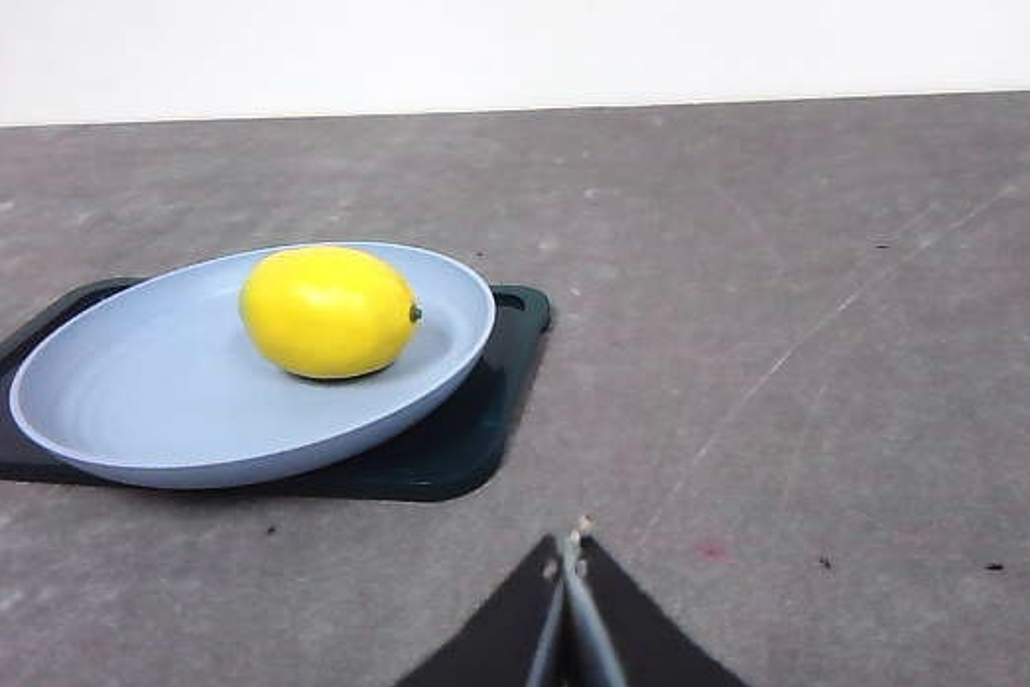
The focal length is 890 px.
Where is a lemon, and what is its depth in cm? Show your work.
Location: (329, 312)
Opposite edges: (241, 312), (418, 312)
Span in pixels = 418 - 241 = 177 px
Real span ≈ 7.4 cm
Distance = focal length · real span / span in pixels = 890 · 7.4 / 177 = 37.2 cm
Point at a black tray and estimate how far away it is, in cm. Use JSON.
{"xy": [448, 453], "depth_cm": 35.0}
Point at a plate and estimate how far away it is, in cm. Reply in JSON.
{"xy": [150, 390], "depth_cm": 39.7}
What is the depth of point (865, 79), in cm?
72.3
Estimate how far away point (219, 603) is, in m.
0.302
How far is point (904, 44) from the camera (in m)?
0.705
